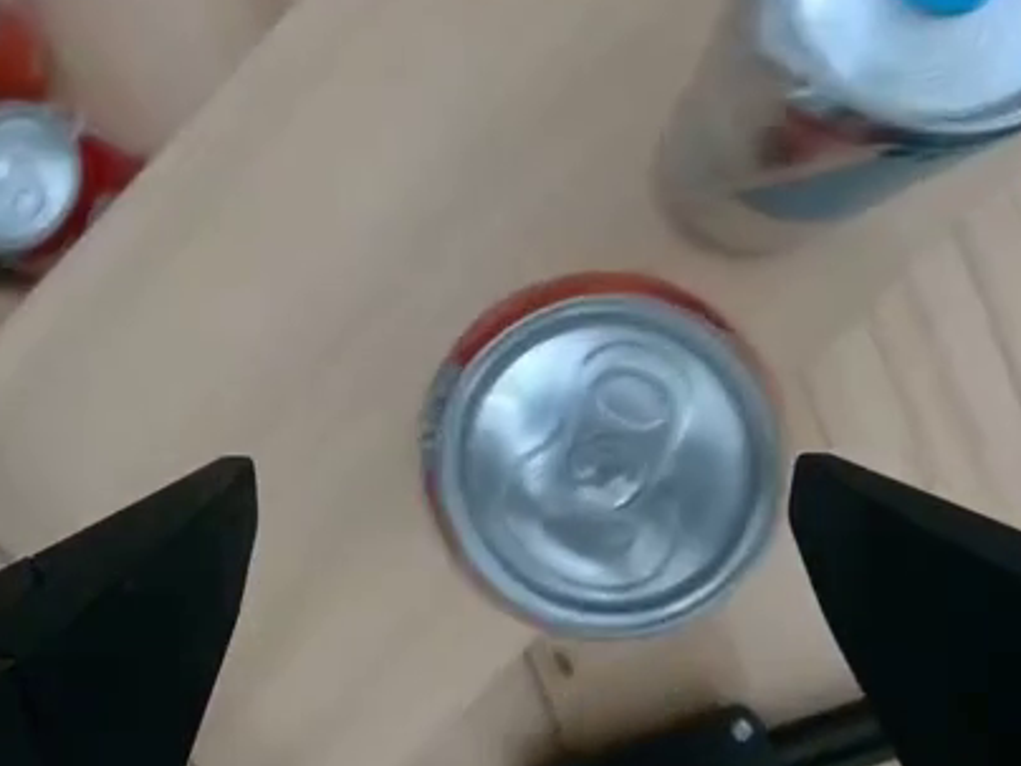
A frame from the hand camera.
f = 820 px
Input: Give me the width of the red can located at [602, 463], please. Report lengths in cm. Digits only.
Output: 5.6
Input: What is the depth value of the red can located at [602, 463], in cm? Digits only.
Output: 13.2
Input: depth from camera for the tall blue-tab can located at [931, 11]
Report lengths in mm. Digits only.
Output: 113
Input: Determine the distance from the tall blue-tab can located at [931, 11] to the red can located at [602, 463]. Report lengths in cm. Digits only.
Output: 8.1
